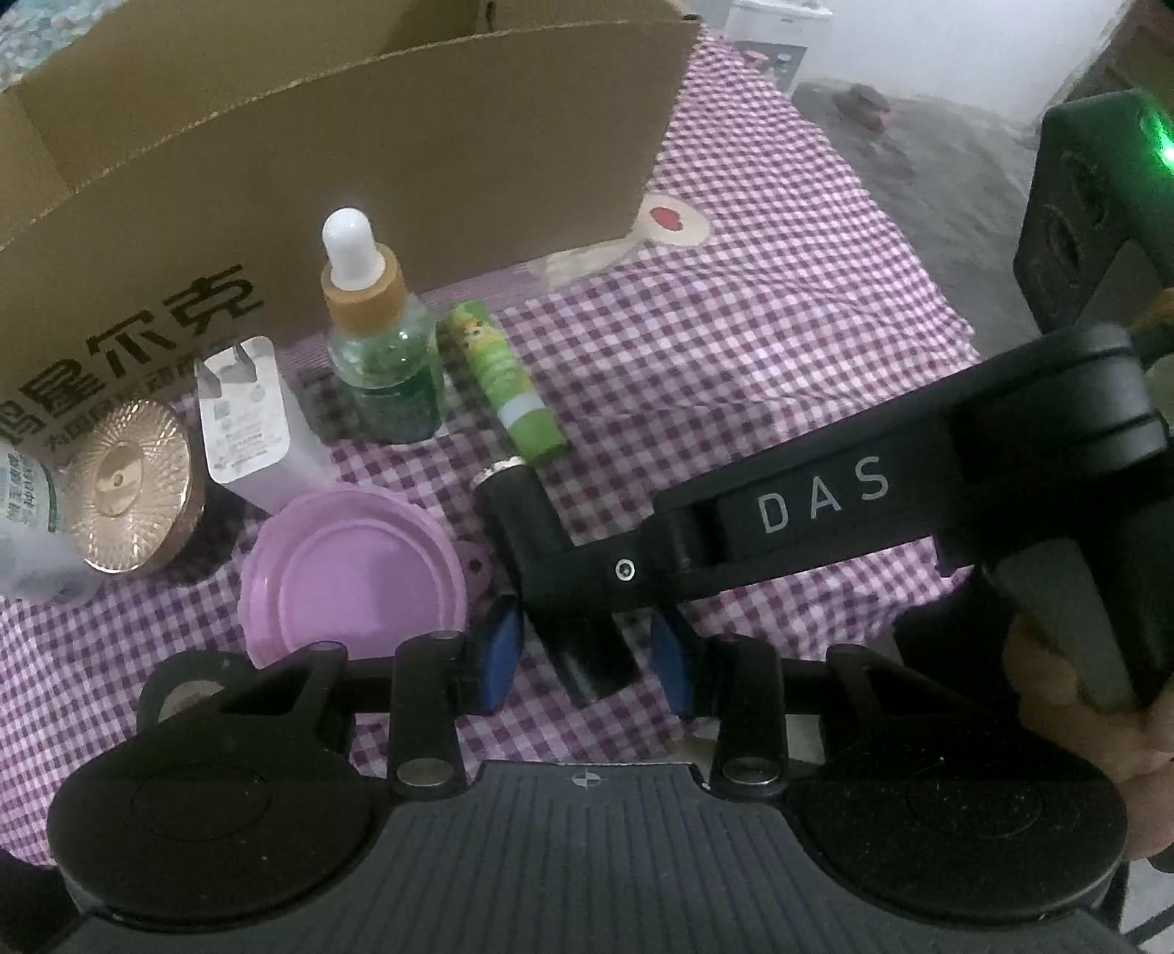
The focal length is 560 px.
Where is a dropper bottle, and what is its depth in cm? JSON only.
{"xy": [382, 353], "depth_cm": 12.7}
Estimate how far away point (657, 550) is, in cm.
10.0
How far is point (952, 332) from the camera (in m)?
0.232
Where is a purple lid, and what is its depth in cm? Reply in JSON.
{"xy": [353, 580], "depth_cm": 15.5}
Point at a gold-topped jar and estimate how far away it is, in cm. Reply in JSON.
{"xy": [122, 496], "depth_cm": 11.8}
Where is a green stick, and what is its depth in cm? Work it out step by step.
Position in the image: (507, 382)
Opposite edges: (482, 394), (525, 369)
Size in pixels = sqrt((525 - 482)**2 + (394 - 369)**2) = 50 px
Actual size ~ 1.6 cm
Depth = focal length * actual size / size in pixels = 560 * 1.6 / 50 = 17.9 cm
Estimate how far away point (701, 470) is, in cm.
18.6
